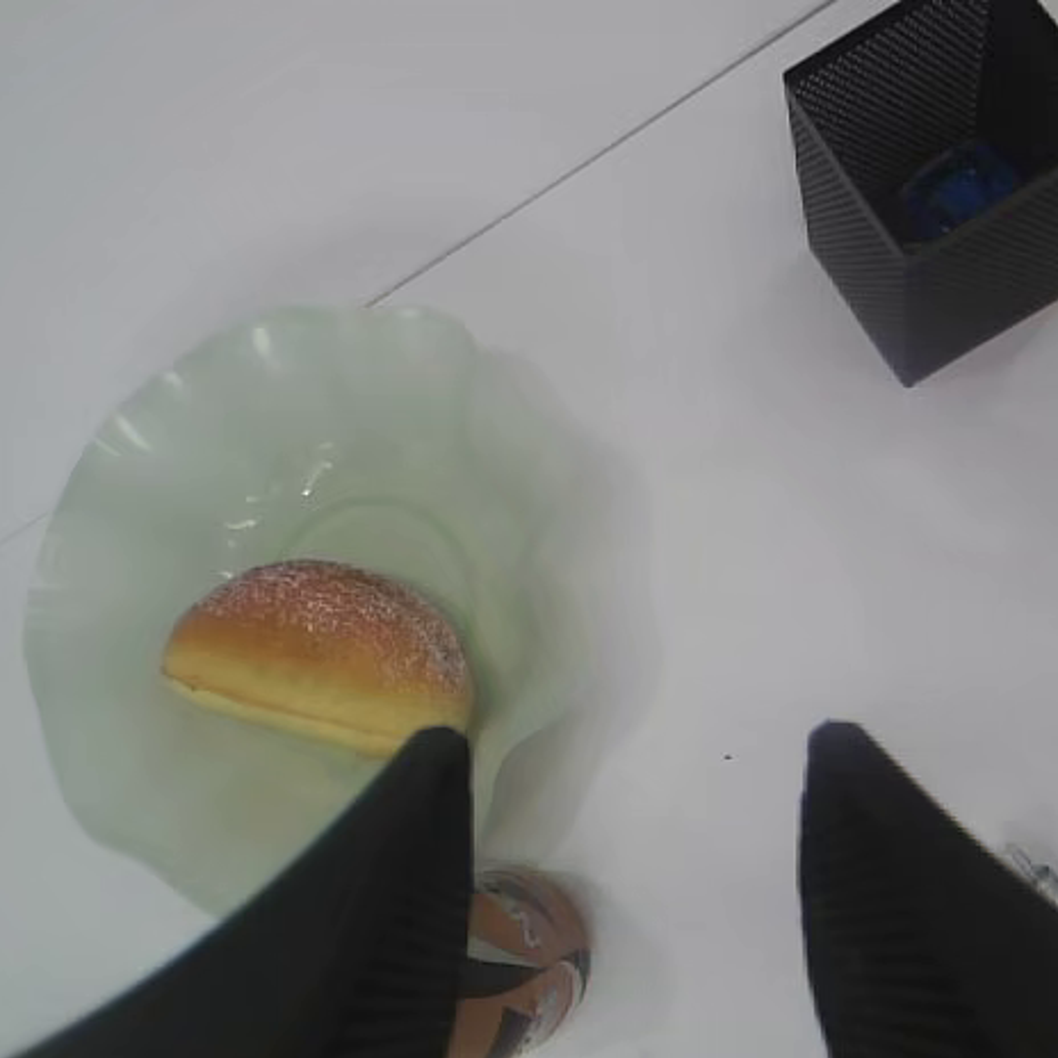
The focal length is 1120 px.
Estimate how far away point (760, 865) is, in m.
0.386
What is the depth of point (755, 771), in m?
0.394
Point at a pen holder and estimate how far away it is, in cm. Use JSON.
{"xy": [958, 135], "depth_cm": 41.1}
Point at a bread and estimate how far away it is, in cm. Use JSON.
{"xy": [324, 650], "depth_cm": 37.7}
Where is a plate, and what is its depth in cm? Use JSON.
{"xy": [350, 434], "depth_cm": 44.8}
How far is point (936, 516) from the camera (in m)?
0.400
